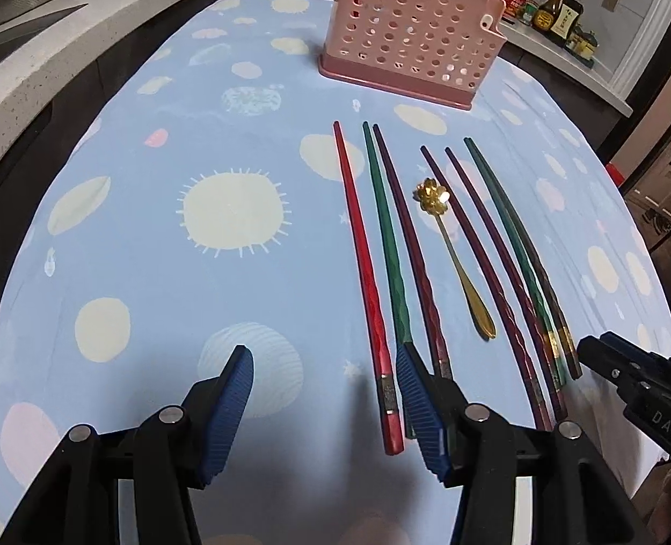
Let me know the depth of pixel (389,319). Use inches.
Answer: 6.9 inches
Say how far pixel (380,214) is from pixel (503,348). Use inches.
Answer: 4.5 inches
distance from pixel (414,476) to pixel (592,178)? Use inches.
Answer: 18.1 inches
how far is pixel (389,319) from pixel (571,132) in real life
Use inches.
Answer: 20.8 inches
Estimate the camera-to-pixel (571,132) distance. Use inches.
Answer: 16.8 inches
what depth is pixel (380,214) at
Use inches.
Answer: 8.3 inches
